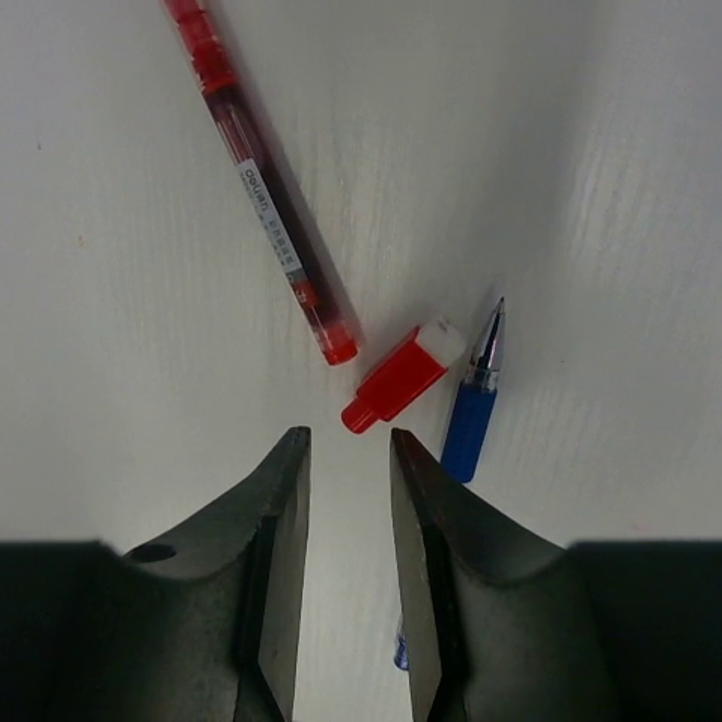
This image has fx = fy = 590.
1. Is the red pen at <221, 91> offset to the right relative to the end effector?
No
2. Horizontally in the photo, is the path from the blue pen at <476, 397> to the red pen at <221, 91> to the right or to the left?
Left
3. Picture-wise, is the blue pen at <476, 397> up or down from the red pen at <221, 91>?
Down
